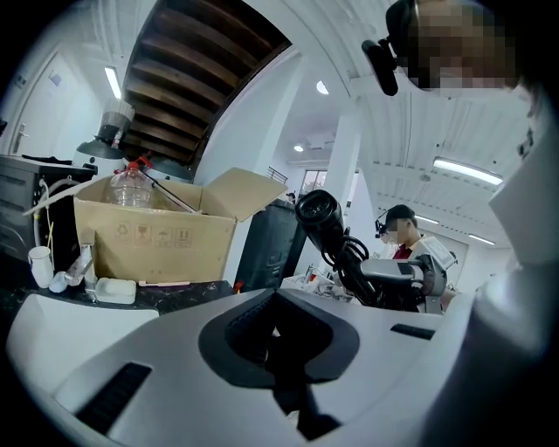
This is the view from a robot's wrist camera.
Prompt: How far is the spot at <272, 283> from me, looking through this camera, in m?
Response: 1.195 meters.

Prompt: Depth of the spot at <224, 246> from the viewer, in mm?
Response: Roughly 466 millimeters.

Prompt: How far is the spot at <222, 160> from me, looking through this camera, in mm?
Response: Estimated at 1138 millimeters.

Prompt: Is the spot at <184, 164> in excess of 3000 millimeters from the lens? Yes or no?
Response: no

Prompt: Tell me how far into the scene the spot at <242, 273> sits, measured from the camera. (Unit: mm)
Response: About 1017 millimeters from the camera.

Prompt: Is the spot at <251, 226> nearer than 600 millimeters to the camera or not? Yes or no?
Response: no

